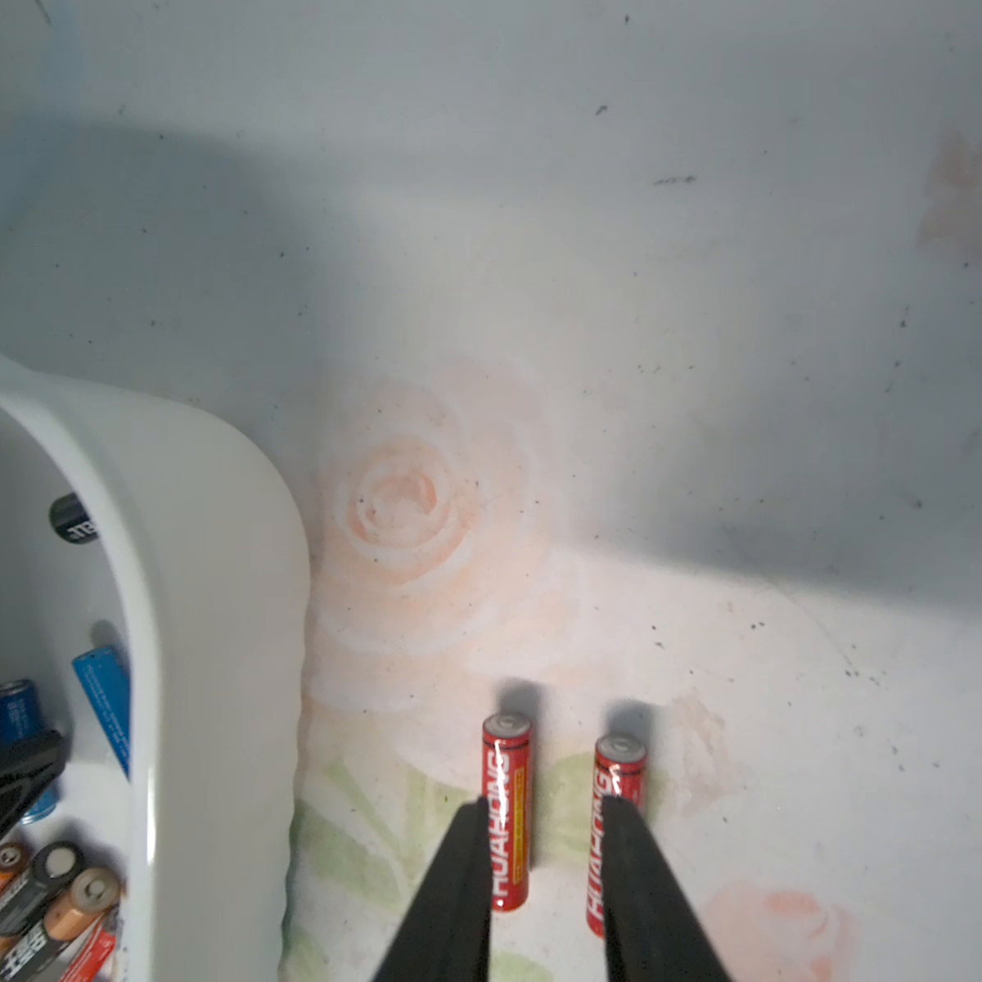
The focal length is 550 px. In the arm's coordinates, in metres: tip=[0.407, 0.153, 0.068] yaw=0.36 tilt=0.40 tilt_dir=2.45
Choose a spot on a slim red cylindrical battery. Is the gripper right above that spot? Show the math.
Slim red cylindrical battery: pixel (505, 731)
Spot straight below the gripper: (570, 678)
Gap right in the image ≈ -0.016 m
Gap up in the image ≈ -0.011 m
Image right, in the arm's axes = (cos(yaw), sin(yaw)) = (cos(0.36), sin(0.36)) = (0.936, 0.352)
Image up, in the arm's axes = (-sin(yaw), cos(yaw)) = (-0.352, 0.936)
Move = gap right * image right + gap up * image up = -0.016 * (0.936, 0.352) + (-0.011) * (-0.352, 0.936) = (-0.011, -0.016) m
Goal = tip + move = (0.407, 0.153) + (-0.011, -0.016) = (0.396, 0.137) m
Length of the move = sqrt((-0.011)^2 + (-0.016)^2) = 0.019 m
Lined up (within 0.02 m)? 0.019 < 0.02, so yes
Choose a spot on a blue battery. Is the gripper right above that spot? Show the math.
Blue battery: pixel (14, 697)
Spot straight below the gripper: (570, 678)
Gap right in the image ≈ -0.181 m
Gap up in the image ≈ -0.019 m
Image right, in the arm's axes = (cos(yaw), sin(yaw)) = (cos(0.36), sin(0.36)) = (0.936, 0.352)
Image up, in the arm's axes = (-sin(yaw), cos(yaw)) = (-0.352, 0.936)
Move = gap right * image right + gap up * image up = -0.181 * (0.936, 0.352) + (-0.019) * (-0.352, 0.936) = (-0.163, -0.081) m
Goal = tip + move = (0.407, 0.153) + (-0.163, -0.081) = (0.244, 0.072) m
Length of the move = sqrt((-0.163)^2 + (-0.081)^2) = 0.182 m
Lined up (within 0.02 m)? 0.182 >= 0.02, so no
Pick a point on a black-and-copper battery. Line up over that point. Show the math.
Black-and-copper battery: pixel (52, 871)
Spot straight below the gripper: (570, 678)
Gap right in the image ≈ -0.173 m
Gap up in the image ≈ -0.076 m
Image right, in the arm's axes = (cos(yaw), sin(yaw)) = (cos(0.36), sin(0.36)) = (0.936, 0.352)
Image up, in the arm's axes = (-sin(yaw), cos(yaw)) = (-0.352, 0.936)
Move = gap right * image right + gap up * image up = -0.173 * (0.936, 0.352) + (-0.076) * (-0.352, 0.936) = (-0.135, -0.132) m
Goal = tip + move = (0.407, 0.153) + (-0.135, -0.132) = (0.272, 0.021) m
Length of the move = sqrt((-0.135)^2 + (-0.132)^2) = 0.189 m
Lined up before the move (within 0.02 m)? 0.189 >= 0.02, so no
